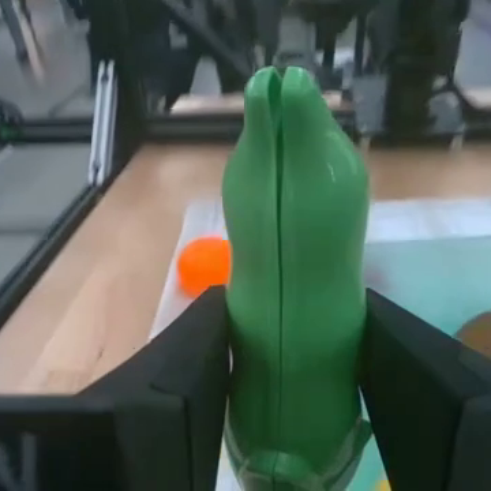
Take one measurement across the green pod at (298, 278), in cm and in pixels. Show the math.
Physical span ≈ 2.5 cm
Edge pixels: (232, 279), (362, 278)
Span in pixels = √((362 - 232)² + (279 - 278)²) = 130 px
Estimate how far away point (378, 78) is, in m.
0.592
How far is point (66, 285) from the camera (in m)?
0.381
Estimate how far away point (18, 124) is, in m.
0.660
